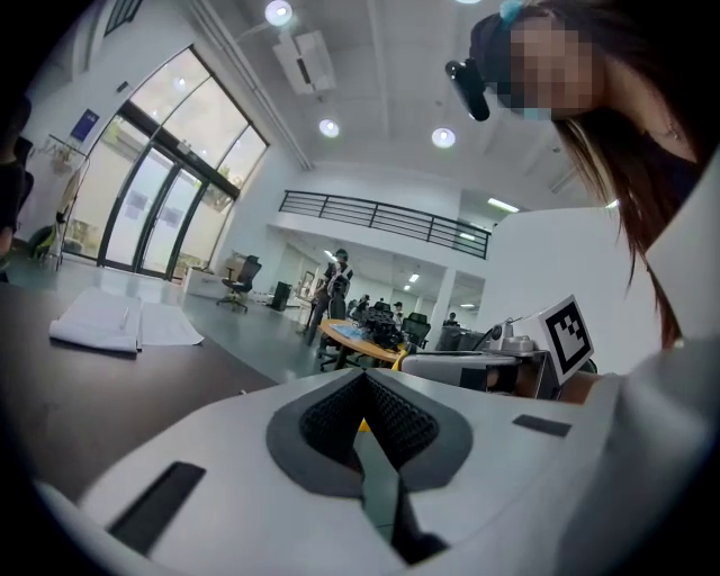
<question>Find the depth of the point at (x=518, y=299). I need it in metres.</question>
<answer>2.22 m, roughly.</answer>
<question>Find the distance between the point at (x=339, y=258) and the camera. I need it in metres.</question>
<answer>About 2.72 m from the camera.</answer>
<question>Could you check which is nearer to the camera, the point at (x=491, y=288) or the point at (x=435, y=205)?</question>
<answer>The point at (x=491, y=288) is nearer the lens.</answer>
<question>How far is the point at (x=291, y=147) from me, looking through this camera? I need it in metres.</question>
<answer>It's 3.86 m away.</answer>
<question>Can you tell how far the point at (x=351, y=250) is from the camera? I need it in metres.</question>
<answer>Estimated at 4.65 m.</answer>
